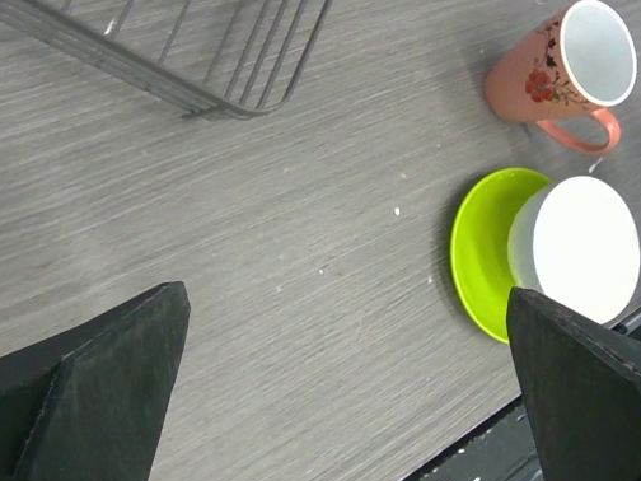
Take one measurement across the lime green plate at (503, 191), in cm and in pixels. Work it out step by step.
Actual size ~ 13.2 cm
Edges: (471, 316), (510, 168)
Size in the image = sqrt((510 - 471)**2 + (316 - 168)**2) = 153 px
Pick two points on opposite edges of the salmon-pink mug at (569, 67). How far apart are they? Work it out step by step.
Actual size ~ 9.3 cm
Edges: (517, 46), (629, 92)
Size in the image = sqrt((629 - 517)**2 + (92 - 46)**2) = 121 px
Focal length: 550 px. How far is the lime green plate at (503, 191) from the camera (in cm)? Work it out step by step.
Depth = focal length * actual size / size in the image = 550 * 13.2 / 153 = 47.5 cm
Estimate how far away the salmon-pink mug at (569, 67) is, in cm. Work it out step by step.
Depth = focal length * actual size / size in the image = 550 * 9.3 / 121 = 42.3 cm
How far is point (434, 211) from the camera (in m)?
0.45
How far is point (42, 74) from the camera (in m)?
0.34
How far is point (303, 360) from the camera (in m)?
0.39
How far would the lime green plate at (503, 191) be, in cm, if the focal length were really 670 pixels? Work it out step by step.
Depth = focal length * actual size / size in the image = 670 * 13.2 / 153 = 57.8 cm
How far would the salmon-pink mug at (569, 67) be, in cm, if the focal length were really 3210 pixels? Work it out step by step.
Depth = focal length * actual size / size in the image = 3210 * 9.3 / 121 = 246.7 cm
